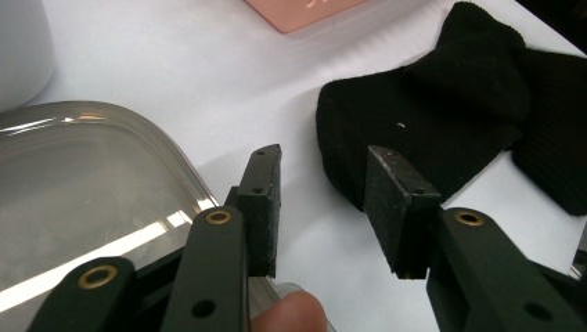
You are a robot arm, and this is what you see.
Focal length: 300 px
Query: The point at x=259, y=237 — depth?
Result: Depth: 7.2 cm.
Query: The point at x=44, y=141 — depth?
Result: Depth: 10.2 cm.
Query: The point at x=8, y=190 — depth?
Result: Depth: 9.3 cm.
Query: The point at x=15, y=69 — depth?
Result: Depth: 9.6 cm.
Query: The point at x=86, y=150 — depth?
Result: Depth: 10.6 cm.
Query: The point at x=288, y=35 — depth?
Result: Depth: 17.8 cm.
